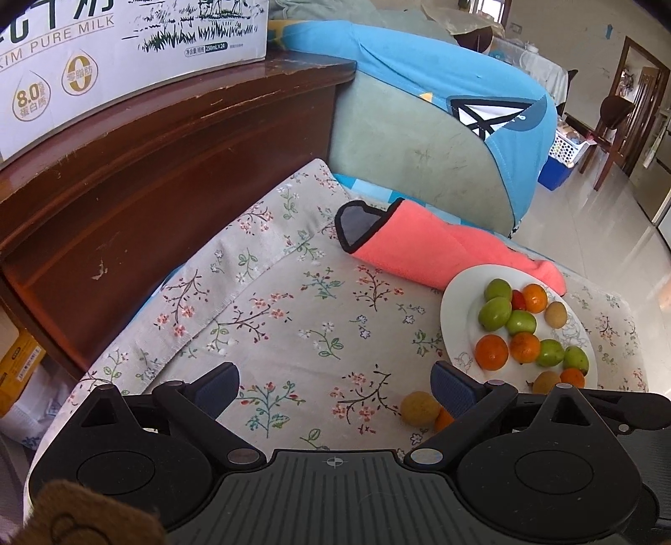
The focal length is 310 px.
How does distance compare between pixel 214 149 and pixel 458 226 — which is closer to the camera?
pixel 214 149

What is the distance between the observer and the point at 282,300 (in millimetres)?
286

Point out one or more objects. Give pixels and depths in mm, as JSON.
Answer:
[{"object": "flowered cloth", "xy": [294, 301], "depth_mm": 286}]

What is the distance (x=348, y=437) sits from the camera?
8.19 inches

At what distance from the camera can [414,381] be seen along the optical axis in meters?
0.243

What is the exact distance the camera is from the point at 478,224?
1.432 ft

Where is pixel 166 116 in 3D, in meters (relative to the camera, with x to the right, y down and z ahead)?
(-0.113, -0.115, 0.163)

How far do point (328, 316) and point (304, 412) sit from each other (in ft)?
0.301

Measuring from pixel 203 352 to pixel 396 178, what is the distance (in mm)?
370

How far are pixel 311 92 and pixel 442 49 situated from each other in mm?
186

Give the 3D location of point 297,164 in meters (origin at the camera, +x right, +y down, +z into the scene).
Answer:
(-0.051, -0.164, 0.388)

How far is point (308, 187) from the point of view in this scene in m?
0.380

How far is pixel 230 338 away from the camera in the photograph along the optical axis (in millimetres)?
253

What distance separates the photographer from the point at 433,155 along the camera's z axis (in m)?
0.403

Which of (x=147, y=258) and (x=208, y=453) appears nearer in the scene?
(x=208, y=453)

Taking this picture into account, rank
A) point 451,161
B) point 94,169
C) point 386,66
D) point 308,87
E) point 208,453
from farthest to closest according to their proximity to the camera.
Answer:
point 451,161 > point 386,66 > point 308,87 > point 94,169 > point 208,453

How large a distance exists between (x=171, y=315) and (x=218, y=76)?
0.696ft

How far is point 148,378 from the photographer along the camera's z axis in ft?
0.666
